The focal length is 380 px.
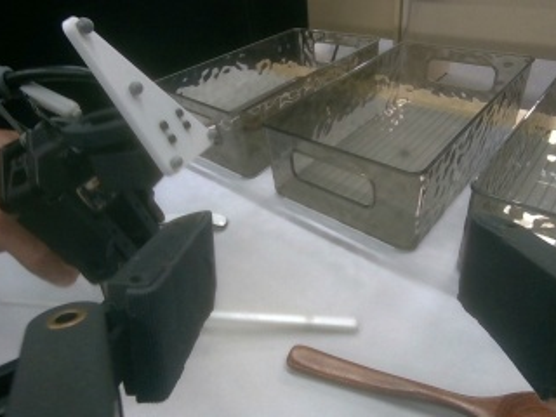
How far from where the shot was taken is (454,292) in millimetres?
260

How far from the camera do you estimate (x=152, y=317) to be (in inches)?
2.58

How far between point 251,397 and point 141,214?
0.416 feet

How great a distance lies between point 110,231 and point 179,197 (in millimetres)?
195

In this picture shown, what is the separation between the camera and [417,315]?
251 millimetres

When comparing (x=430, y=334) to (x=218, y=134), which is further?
(x=218, y=134)

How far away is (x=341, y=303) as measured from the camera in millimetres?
268

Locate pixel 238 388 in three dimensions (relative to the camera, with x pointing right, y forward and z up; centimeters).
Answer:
(-2.3, 23.2, -11.0)

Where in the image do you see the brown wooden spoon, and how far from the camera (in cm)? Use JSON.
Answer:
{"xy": [403, 386], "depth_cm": 20.7}

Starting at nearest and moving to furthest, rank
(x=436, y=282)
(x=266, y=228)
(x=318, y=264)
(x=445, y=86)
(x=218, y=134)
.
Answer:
(x=436, y=282)
(x=318, y=264)
(x=266, y=228)
(x=218, y=134)
(x=445, y=86)

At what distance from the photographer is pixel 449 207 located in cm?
32.6

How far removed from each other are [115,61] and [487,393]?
0.25 metres

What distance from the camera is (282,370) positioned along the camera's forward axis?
0.775 feet

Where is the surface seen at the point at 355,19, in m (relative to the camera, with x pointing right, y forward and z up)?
(0.194, 0.930, 0.471)

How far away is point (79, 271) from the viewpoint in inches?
7.91

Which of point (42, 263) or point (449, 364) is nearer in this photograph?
point (42, 263)

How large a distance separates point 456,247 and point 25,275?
0.36 meters

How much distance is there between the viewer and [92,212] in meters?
0.20
